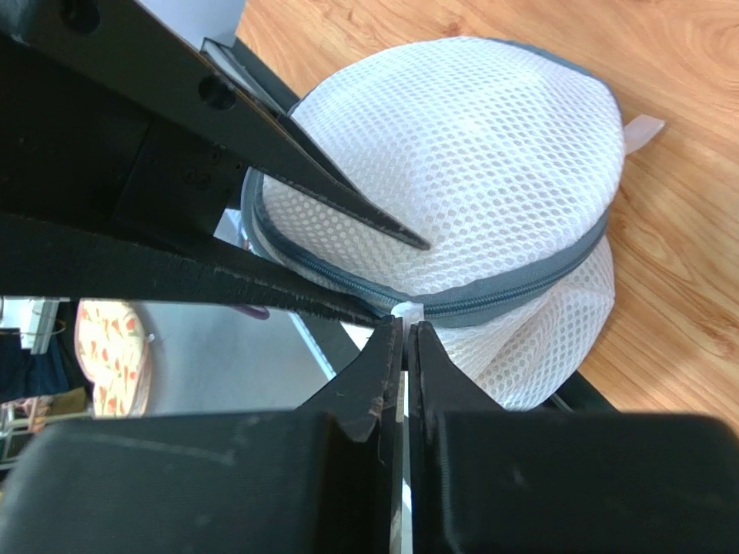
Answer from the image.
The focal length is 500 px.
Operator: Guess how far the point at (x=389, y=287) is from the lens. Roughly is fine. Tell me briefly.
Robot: Estimated at 7 inches.
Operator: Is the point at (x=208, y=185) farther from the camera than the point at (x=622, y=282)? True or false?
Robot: False.
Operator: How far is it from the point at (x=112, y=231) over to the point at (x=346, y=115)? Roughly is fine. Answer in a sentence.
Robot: I'd say 4 inches.
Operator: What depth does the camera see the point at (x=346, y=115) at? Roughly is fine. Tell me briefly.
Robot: 8 inches or so.
